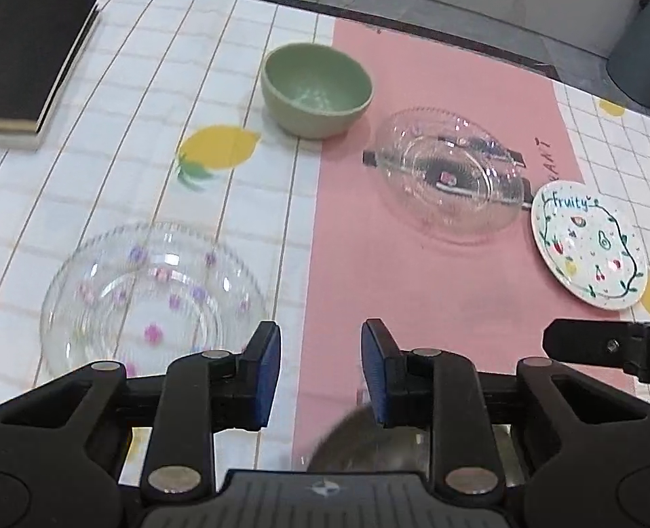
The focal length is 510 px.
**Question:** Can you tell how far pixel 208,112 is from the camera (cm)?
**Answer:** The depth is 42.3 centimeters.

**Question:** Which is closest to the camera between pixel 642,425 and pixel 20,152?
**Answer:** That's pixel 642,425.

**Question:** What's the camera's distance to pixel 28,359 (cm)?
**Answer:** 28.3 centimeters.

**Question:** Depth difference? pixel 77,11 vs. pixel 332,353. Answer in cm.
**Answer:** Estimated 8.9 centimeters.

